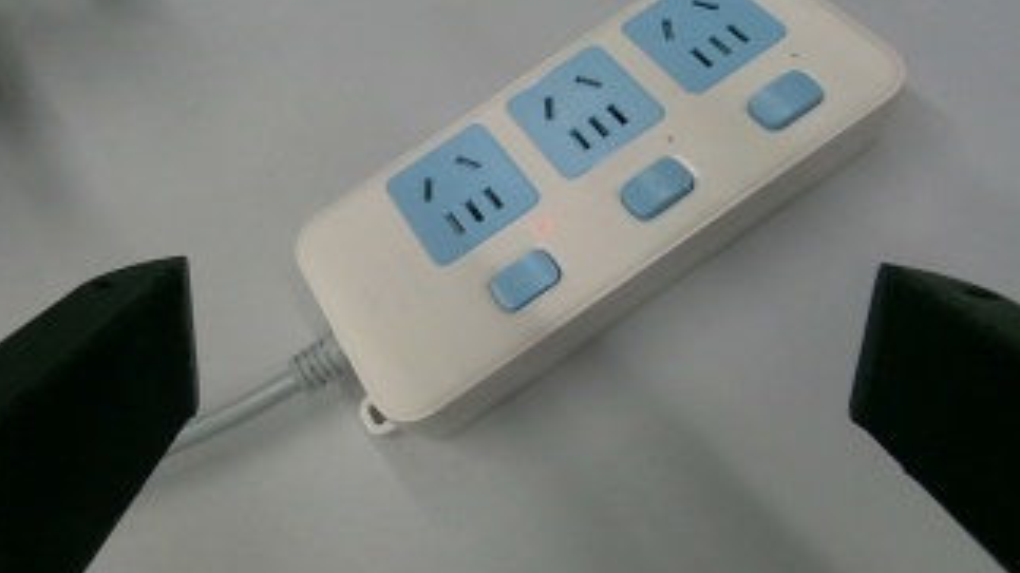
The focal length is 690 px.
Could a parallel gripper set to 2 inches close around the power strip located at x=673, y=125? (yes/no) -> No
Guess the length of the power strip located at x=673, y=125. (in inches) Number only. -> 6.4
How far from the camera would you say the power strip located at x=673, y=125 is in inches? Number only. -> 7.4
